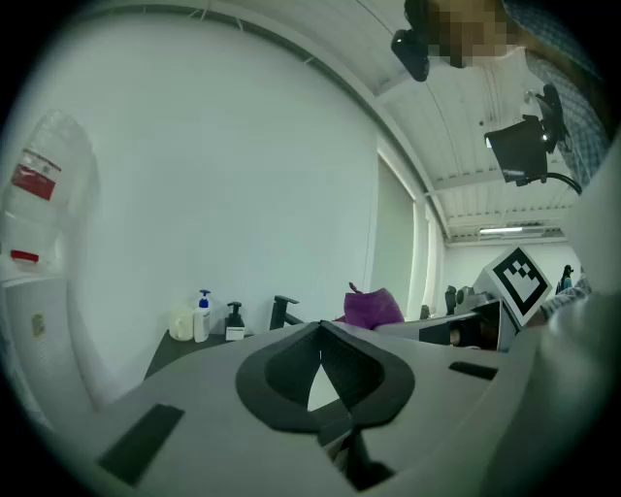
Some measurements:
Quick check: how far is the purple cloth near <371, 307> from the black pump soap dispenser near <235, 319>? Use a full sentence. The purple cloth near <371, 307> and the black pump soap dispenser near <235, 319> are 0.509 metres apart.
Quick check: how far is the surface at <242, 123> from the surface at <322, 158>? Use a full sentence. The surface at <242, 123> and the surface at <322, 158> are 0.473 metres apart.
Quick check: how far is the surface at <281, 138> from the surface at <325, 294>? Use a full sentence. The surface at <281, 138> and the surface at <325, 294> are 0.858 metres apart.
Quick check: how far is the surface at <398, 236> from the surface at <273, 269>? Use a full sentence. The surface at <398, 236> and the surface at <273, 269> are 1.669 metres apart.
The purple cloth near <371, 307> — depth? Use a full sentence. The image puts the purple cloth near <371, 307> at a depth of 0.142 metres.
